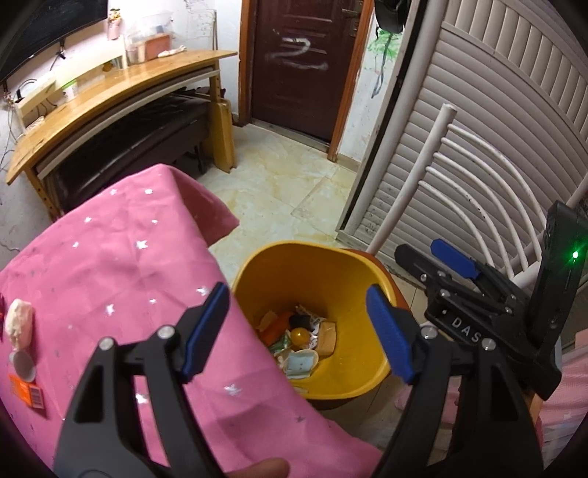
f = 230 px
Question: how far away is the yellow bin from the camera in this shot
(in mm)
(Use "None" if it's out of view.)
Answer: The depth of the yellow bin is 342 mm.

